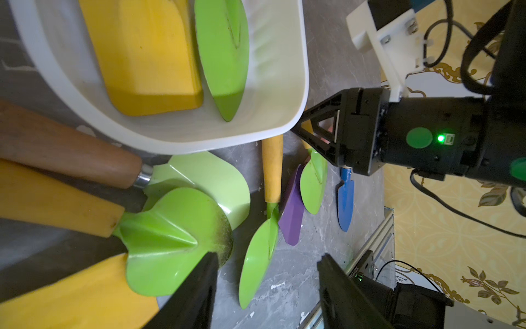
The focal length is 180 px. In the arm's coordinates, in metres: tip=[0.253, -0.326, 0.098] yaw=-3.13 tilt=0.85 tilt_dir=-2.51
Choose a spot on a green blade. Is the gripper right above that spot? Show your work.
Green blade: pixel (168, 235)
Spot straight below the gripper: (204, 225)
Gap right in the image: about -0.027 m
Gap up in the image: about 0.000 m
Image right, in the arm's axes = (cos(yaw), sin(yaw)) = (cos(-3.13), sin(-3.13)) = (-1.000, -0.012)
Image up, in the arm's axes = (-sin(yaw), cos(yaw)) = (0.012, -1.000)
Move = gap right * image right + gap up * image up = -0.027 * (-1.000, -0.012) + 0.000 * (0.012, -1.000) = (0.027, 0.000) m
New position = tip + move = (0.253, -0.326) + (0.027, 0.000) = (0.280, -0.326) m
Distance to move = sqrt(0.027^2 + 0.000^2) = 0.027 m
Lined up (within 0.02 m)? 0.027 >= 0.02, so no
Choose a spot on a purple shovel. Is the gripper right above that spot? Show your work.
Purple shovel: pixel (289, 223)
Spot straight below the gripper: (204, 225)
Gap right in the image: about 0.113 m
Gap up in the image: about -0.026 m
Image right, in the arm's axes = (cos(yaw), sin(yaw)) = (cos(-3.13), sin(-3.13)) = (-1.000, -0.012)
Image up, in the arm's axes = (-sin(yaw), cos(yaw)) = (0.012, -1.000)
Move = gap right * image right + gap up * image up = 0.113 * (-1.000, -0.012) + (-0.026) * (0.012, -1.000) = (-0.113, 0.025) m
New position = tip + move = (0.253, -0.326) + (-0.113, 0.025) = (0.140, -0.301) m
Distance to move = sqrt((-0.113)^2 + 0.025^2) = 0.116 m
Lined up (within 0.02 m)? 0.116 >= 0.02, so no
